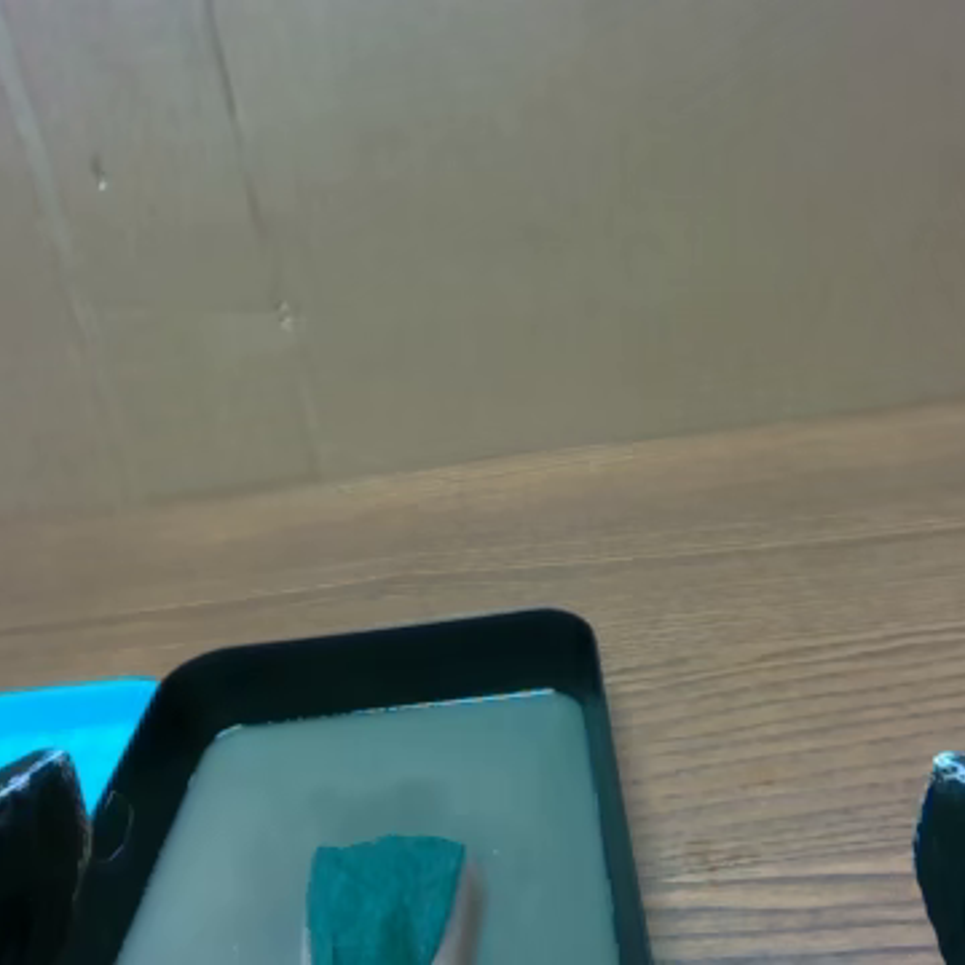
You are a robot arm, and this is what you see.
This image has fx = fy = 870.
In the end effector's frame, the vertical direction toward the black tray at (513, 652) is down.
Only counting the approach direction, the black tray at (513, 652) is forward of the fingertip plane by 0.242m.
